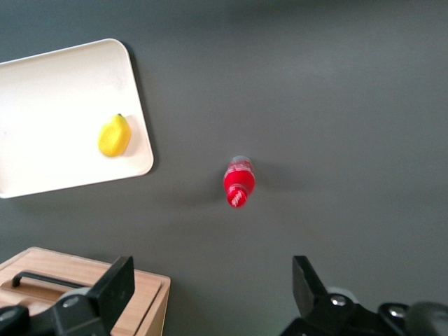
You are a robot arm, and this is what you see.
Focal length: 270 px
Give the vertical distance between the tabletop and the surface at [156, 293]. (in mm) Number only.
28
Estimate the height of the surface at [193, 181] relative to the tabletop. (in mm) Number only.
0
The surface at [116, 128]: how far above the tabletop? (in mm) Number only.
39
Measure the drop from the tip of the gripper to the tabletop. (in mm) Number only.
381
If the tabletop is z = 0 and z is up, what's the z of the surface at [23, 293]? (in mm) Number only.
101
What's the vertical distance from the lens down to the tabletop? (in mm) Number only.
521
